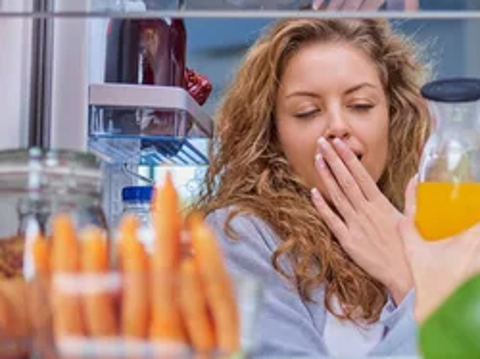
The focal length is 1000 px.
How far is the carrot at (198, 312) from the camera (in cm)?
81.3
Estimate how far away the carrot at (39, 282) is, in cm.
82.9
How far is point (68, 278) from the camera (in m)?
0.80
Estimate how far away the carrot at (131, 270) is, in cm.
80.4
